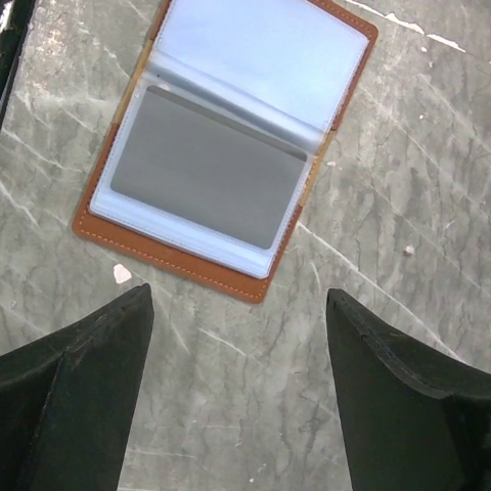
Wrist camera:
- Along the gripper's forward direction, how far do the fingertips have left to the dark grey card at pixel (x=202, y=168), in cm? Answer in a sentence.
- The forward distance from the fingertips along the gripper's pointing direction to the dark grey card at pixel (x=202, y=168) is 8.9 cm.
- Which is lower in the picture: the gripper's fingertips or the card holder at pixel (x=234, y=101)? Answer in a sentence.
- In the picture, the gripper's fingertips appear lower than the card holder at pixel (x=234, y=101).
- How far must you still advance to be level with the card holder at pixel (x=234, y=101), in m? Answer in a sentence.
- Projected onto the approach axis, the distance from the fingertips to the card holder at pixel (x=234, y=101) comes to 0.115 m.
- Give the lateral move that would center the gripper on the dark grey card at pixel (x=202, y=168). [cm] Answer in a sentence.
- The lateral shift required before the jaws line up with the dark grey card at pixel (x=202, y=168) is 2.0 cm to the left.
